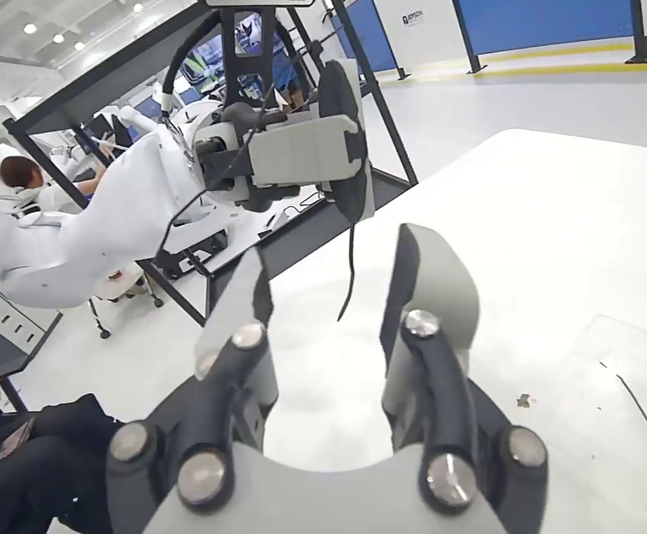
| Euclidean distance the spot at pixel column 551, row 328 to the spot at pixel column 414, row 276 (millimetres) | 290 |
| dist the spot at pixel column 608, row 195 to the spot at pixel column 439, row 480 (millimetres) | 454 |
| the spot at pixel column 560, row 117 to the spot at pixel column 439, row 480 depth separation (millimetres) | 1250 |
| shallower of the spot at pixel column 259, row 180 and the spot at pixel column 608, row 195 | spot at pixel column 259, row 180 |
